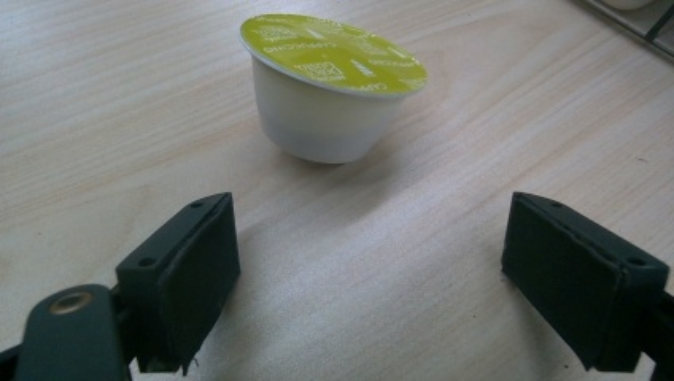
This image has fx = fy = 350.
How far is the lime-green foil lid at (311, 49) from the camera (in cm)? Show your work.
Physical size ≈ 5.2 cm
Edge pixels: (240, 32), (426, 78)
Size in pixels = sqrt((426 - 240)^2 + (78 - 32)^2) = 192 px
Distance = focal length * physical size / size in pixels = 350 * 5.2 / 192 = 9.5 cm
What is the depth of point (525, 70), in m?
0.14
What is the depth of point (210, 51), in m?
0.15
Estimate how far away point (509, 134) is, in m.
0.13
